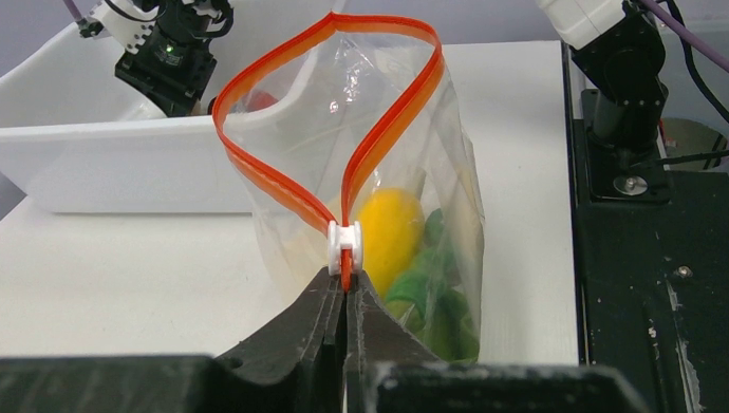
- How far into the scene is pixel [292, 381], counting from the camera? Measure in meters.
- Somewhere near 0.060 m.
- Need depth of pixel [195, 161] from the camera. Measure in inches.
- Pixel [195, 161] sits about 17.5 in away.
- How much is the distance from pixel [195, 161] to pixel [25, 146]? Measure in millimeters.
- Close to 184 mm.
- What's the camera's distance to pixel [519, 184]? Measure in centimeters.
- The depth is 48.7 cm.
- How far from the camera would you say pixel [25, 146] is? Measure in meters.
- Looks like 0.464 m.
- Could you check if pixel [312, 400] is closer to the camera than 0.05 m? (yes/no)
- no
